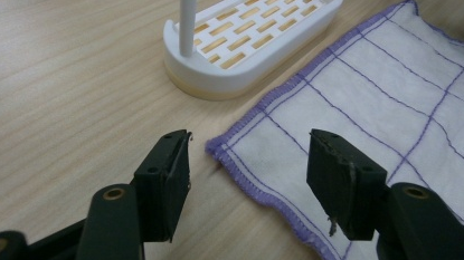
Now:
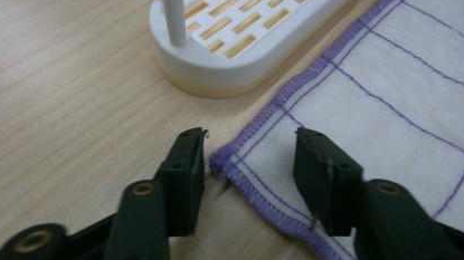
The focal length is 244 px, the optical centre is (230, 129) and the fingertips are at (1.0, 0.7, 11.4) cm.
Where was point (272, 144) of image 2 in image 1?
[254, 138]
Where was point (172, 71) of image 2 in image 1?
[178, 76]
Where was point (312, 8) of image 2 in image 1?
[291, 36]
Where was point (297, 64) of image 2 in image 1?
[278, 78]
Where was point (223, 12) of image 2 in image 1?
[220, 33]
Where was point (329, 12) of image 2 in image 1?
[304, 40]
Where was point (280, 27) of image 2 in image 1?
[265, 48]
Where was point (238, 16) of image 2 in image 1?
[233, 37]
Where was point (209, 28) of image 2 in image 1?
[209, 44]
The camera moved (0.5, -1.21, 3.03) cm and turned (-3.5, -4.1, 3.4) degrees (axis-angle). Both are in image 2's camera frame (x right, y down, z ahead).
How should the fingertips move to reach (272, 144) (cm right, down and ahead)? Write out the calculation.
Same point in image 1: (254, 138)
Lens distortion: small
Corrected for the turn = (254, 138) rotated by (3.5, 4.1, -3.4) degrees = (272, 121)
Shift in y = 121 - 144 = -23 px
Pixels from centre = 121 - 129 = -8 px
Depth = (focal length · move down - pixels from centre · move ahead) / shift = (244 · (-1.21) - (-8) · 3.03) / (-23) = (-295.24 - (-24.24)) / (-23) = -271 / (-23) = 11.8 cm
Right of the camera = (x - centre x) · depth / focal length = (272 - 230) · 11.8 / 244 = 2.0 cm
Down from the camera = (y - centre y) · depth / focal length = (144 - 129) · 11.8 / 244 = 0.7 cm
From the fingertips = (right, down, depth) - fingertips = (2.0, 0.7, 11.8) - (1.0, 0.7, 11.4) = (1.0, 0.0, 0.4) cm
Is that point where the fingertips would close? yes
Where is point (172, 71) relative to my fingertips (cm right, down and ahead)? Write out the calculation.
Same point in image 1: (178, 76)
Lens distortion: small
Corrected for the turn = (178, 76) rotated by (3.5, 4.1, -3.4) degrees = (192, 64)
Shift in x = 192 - 172 = 20 px
Pixels from centre = 192 - 230 = -38 px
Depth = (focal length · move right - pixels from centre · move ahead) / shift = (244 · 0.5 - (-38) · 3.03) / 20 = (122 - (-115.14)) / 20 = 237.14 / 20 = 11.9 cm
Right of the camera = (x - centre x) · depth / focal length = (172 - 230) · 11.9 / 244 = -2.8 cm
Down from the camera = (y - centre y) · depth / focal length = (71 - 129) · 11.9 / 244 = -2.8 cm
From the fingertips = (right, down, depth) - fingertips = (-2.8, -2.8, 11.9) - (1.0, 0.7, 11.4) = (-3.8, -3.5, 0.5) cm
Is that point where the fingertips would close? no
